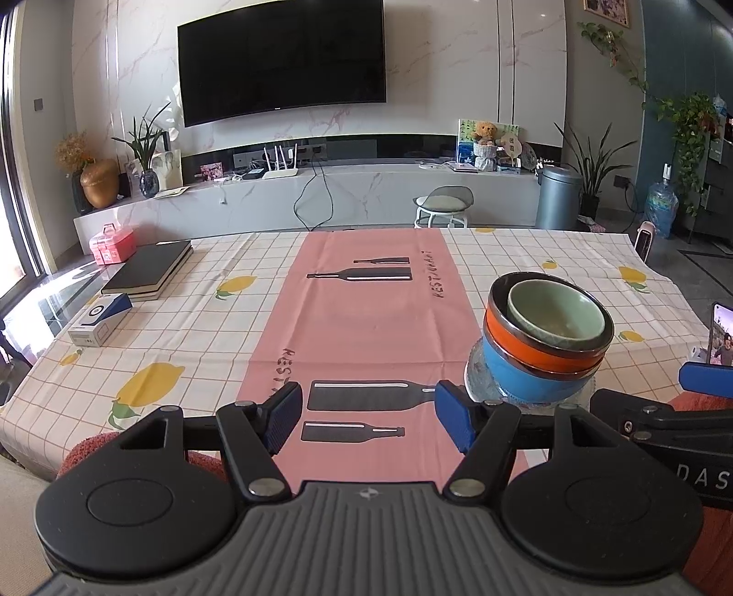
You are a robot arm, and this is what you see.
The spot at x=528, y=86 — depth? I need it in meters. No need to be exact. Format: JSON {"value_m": 1.6}
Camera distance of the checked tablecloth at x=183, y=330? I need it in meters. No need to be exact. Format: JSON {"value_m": 0.4}
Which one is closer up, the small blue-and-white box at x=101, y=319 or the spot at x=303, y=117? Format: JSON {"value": "small blue-and-white box at x=101, y=319"}
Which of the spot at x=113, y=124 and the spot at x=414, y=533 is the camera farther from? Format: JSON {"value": "spot at x=113, y=124"}
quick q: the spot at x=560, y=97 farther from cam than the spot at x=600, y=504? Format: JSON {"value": true}
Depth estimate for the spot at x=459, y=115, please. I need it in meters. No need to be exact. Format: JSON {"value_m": 1.7}
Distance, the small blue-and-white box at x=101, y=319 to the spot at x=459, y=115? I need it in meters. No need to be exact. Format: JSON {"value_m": 2.0}
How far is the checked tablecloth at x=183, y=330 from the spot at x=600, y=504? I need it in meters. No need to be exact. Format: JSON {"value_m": 0.5}
